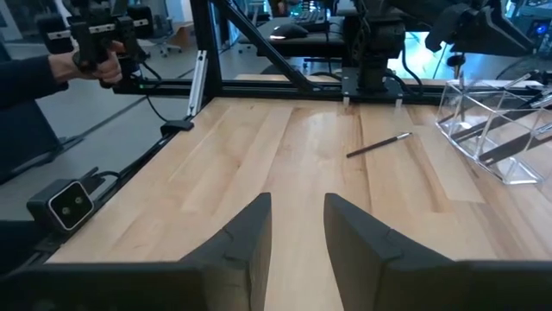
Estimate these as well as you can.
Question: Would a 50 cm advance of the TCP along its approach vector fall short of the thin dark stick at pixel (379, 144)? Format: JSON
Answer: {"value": false}

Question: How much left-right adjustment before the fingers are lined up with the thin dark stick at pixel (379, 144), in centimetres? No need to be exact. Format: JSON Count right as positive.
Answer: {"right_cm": 16}

